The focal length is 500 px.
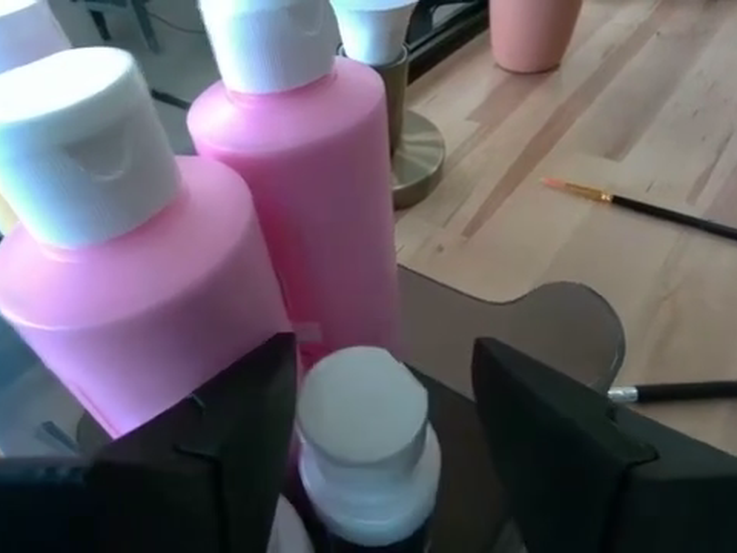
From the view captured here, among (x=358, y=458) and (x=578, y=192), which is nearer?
(x=358, y=458)

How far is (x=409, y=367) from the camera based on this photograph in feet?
0.736

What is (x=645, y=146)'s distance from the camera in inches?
13.01

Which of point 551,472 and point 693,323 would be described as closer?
point 551,472

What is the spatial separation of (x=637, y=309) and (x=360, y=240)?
6.68 inches

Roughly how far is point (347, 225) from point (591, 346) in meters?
0.152

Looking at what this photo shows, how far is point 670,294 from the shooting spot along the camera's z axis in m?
0.243

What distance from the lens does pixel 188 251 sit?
0.260 ft

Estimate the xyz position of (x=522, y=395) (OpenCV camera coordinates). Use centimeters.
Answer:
(2.5, 1.9, 8.2)

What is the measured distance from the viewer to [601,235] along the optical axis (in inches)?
10.87

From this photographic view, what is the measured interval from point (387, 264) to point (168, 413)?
0.293 ft

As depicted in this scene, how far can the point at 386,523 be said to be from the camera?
10.0 centimetres

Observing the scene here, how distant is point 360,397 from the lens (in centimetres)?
9.6

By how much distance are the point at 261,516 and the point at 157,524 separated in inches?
1.55

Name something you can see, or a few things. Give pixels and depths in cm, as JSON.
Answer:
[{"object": "tiny white-capped bottle", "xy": [369, 438], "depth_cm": 8.9}]

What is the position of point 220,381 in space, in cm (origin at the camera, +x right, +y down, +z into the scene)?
(-2.4, 1.7, 8.0)

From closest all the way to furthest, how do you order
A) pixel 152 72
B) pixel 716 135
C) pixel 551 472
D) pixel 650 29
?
pixel 551 472 → pixel 716 135 → pixel 650 29 → pixel 152 72

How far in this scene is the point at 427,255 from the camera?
0.276 m
